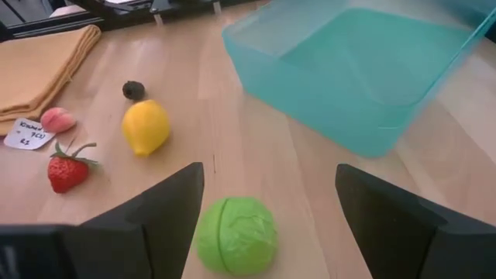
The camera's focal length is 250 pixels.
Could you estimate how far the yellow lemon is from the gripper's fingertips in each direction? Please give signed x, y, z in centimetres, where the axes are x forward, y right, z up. 12.3, -10.5, 3.3
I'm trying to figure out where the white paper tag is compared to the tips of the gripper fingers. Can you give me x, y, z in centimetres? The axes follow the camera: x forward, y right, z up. 18.3, -26.9, 1.8
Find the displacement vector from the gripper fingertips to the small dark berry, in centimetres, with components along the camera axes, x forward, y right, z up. 19.4, -14.8, 7.6
